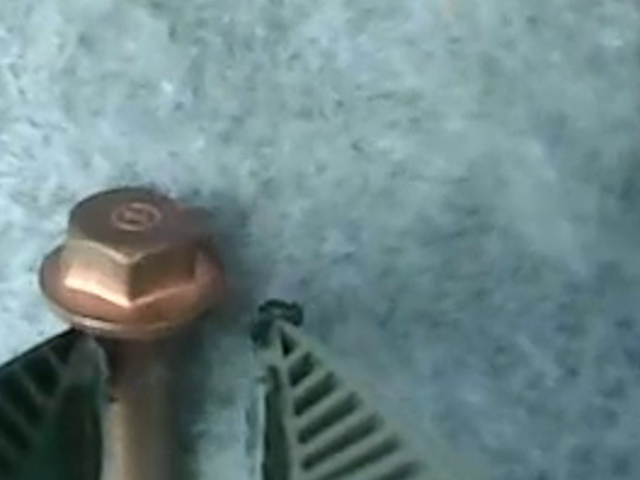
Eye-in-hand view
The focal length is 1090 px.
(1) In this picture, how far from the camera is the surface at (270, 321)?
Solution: 12.8 cm
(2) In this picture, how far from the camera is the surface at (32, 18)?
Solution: 11.5 cm
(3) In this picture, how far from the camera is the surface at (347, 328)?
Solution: 13.4 cm
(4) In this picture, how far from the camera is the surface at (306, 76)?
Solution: 12.0 cm
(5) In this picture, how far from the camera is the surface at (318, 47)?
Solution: 11.9 cm
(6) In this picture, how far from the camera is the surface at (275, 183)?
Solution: 12.5 cm
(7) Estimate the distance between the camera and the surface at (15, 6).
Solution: 11.4 cm
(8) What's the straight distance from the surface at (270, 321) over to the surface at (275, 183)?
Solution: 1.6 cm
